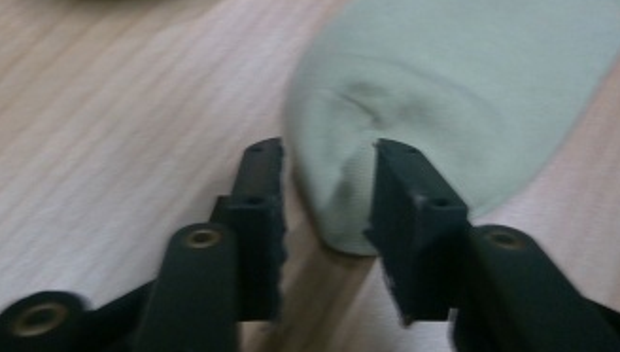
The depth of point <214, 229> is 0.071 metres.
In the depth comparison of point <218, 159> and point <197, 237>, the closer one is point <197, 237>.
Measured from the camera, point <218, 127> is 0.117 metres away.
Relative to the camera, point <301, 294> sits at a depth of 0.105 metres.
When point <375, 42> and point <21, 201> are compared by camera distance, the farther is point <375, 42>.
Straight-line distance, point <218, 159> to point <197, 237>: 0.046 metres.
